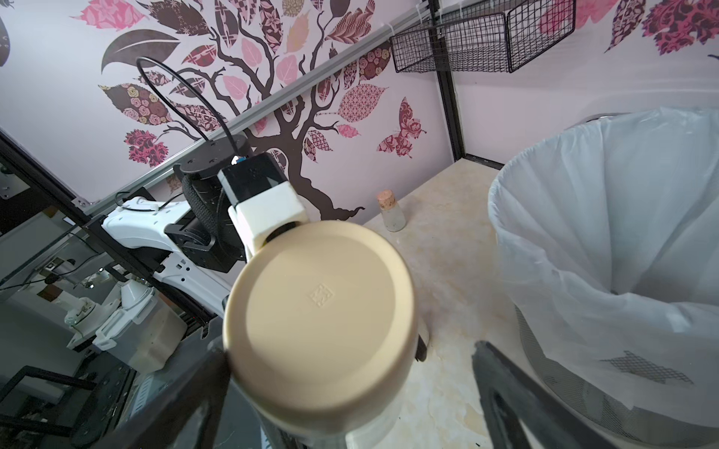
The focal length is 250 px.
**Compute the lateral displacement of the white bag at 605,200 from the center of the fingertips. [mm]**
Right: 336 mm.

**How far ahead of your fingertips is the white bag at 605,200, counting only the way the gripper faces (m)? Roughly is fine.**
0.25 m.

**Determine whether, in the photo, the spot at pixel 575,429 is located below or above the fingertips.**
Below.

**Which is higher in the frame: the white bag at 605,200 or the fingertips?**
The white bag at 605,200.

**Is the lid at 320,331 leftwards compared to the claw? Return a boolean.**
True

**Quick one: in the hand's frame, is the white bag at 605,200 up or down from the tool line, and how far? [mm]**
Down: 44 mm.

